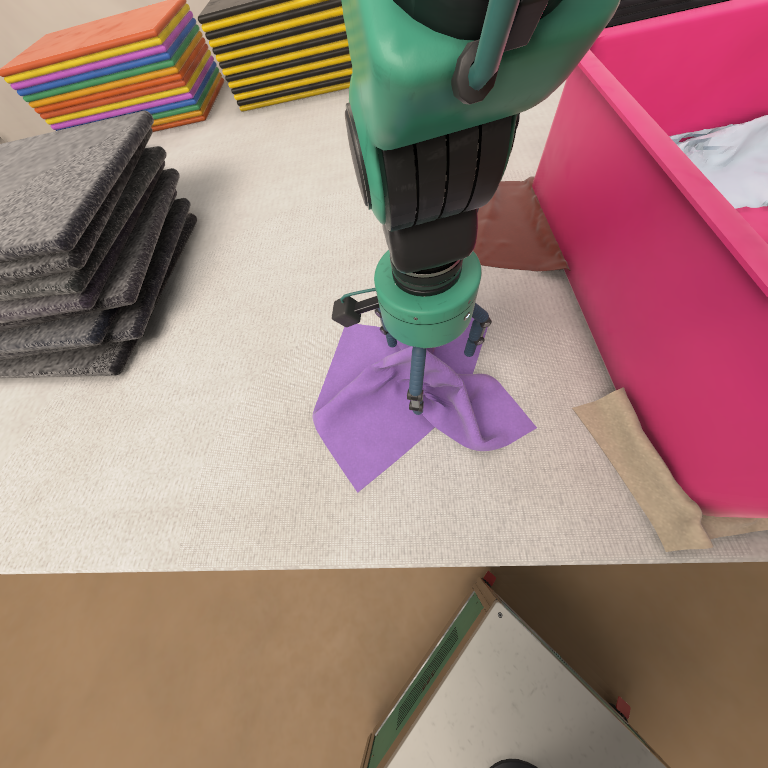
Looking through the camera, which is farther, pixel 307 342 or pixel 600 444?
pixel 307 342

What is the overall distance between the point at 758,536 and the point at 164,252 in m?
1.140

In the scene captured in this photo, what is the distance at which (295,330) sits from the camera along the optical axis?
1.819 ft

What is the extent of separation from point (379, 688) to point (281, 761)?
35.2 cm

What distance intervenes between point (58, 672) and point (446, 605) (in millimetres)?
1458

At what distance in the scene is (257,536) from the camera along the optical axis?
402mm

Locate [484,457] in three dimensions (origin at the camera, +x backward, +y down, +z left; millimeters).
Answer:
(-403, 109, -149)

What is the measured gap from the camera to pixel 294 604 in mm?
992

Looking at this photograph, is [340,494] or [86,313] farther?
[86,313]

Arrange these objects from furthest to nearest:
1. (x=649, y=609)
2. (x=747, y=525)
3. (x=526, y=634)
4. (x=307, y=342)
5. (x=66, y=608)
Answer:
(x=66, y=608)
(x=649, y=609)
(x=526, y=634)
(x=307, y=342)
(x=747, y=525)

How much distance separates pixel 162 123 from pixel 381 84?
1579 millimetres

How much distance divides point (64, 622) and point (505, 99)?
6.363ft

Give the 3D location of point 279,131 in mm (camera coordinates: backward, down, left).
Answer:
(-926, -860, 356)

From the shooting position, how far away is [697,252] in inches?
11.01

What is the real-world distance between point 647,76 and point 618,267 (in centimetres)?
39.4

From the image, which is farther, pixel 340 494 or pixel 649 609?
pixel 649 609

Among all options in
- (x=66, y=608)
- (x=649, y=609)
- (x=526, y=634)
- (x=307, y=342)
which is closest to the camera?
(x=307, y=342)

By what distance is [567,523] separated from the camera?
35.5cm

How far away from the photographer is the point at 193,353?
56.8cm

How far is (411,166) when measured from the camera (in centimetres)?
13.9

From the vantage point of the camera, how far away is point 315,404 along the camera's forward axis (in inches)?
18.84

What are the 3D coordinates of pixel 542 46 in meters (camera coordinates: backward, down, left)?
(-0.079, -0.099, -0.046)

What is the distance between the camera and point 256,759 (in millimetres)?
840
